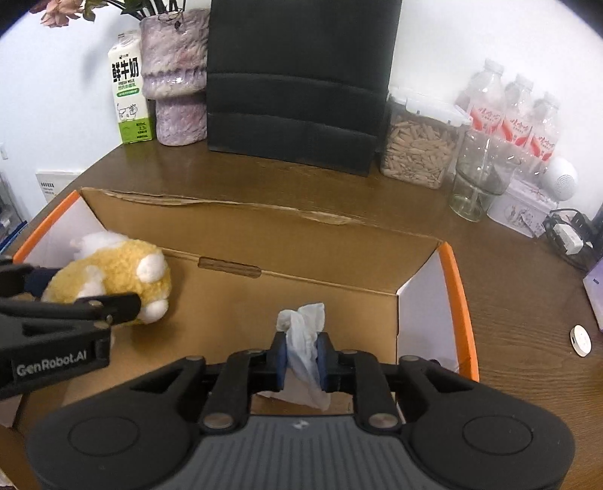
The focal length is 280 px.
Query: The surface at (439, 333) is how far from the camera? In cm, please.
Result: ~15.4 centimeters
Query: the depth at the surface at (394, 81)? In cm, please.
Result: ~35.0 centimeters
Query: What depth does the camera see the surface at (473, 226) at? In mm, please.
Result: ~321 millimeters
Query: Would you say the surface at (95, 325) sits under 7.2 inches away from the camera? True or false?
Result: true
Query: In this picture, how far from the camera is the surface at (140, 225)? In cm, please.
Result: ~22.0 centimeters
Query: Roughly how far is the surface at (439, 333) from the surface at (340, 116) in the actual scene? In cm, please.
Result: ~29.0 centimeters
